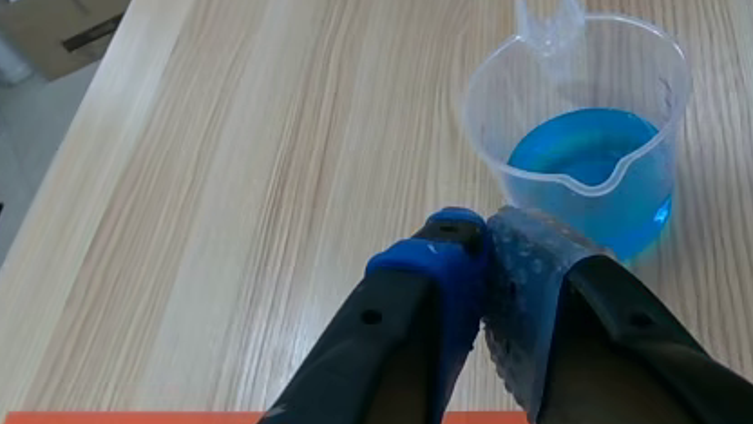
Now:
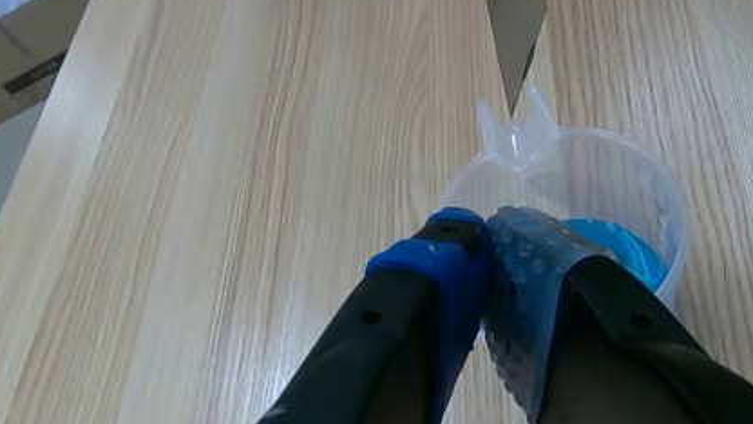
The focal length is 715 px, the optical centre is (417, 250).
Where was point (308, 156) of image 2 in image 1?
[358, 68]
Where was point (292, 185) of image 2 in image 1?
[342, 91]
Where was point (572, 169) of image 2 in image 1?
[594, 54]
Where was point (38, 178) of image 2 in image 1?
[111, 85]
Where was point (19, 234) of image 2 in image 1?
[92, 131]
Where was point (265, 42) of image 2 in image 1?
out of view
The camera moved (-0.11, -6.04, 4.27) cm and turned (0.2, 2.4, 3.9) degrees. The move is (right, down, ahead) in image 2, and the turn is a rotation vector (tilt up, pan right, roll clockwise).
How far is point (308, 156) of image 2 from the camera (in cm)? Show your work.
Match in image 1: (358, 68)
Lens distortion: small
Corrected for the turn = (358, 68) rotated by (-0.2, -2.4, -3.9) degrees = (316, 75)
Parallax in y = 75 - 156 = -81 px
Pixels from centre = 75 - 250 = -175 px
Depth = (focal length * move down - pixels from centre * move ahead) / parallax = (715 * (-6.04) - (-175) * 4.27) / (-81) = (-4318.6 - (-747.25)) / (-81) = -3571.35 / (-81) = 44.1 cm
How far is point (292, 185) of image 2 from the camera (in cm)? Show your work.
Match in image 1: (342, 91)
Lens distortion: small
Corrected for the turn = (342, 91) rotated by (-0.2, -2.4, -3.9) degrees = (301, 99)
Parallax in y = 99 - 185 = -86 px
Pixels from centre = 99 - 250 = -151 px
Depth = (focal length * move down - pixels from centre * move ahead) / parallax = (715 * (-6.04) - (-151) * 4.27) / (-86) = (-4318.6 - (-644.77)) / (-86) = -3673.83 / (-86) = 42.7 cm
